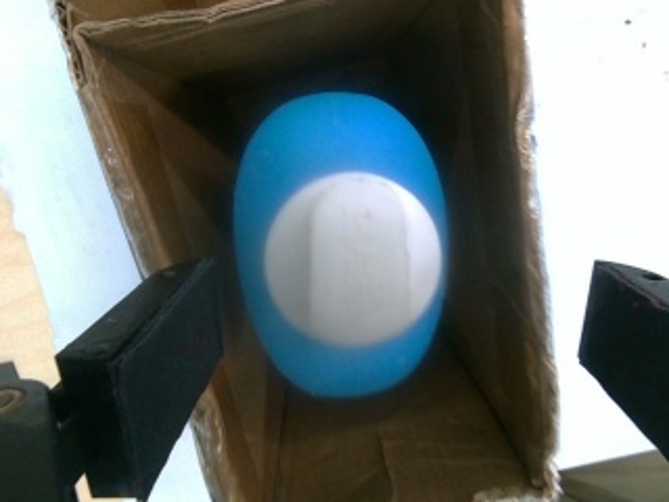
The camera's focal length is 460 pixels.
Question: More than 7 cm between the camera and the box at column 509, row 314? Format: JSON
Answer: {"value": true}

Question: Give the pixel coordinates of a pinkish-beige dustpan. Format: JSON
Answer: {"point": null}

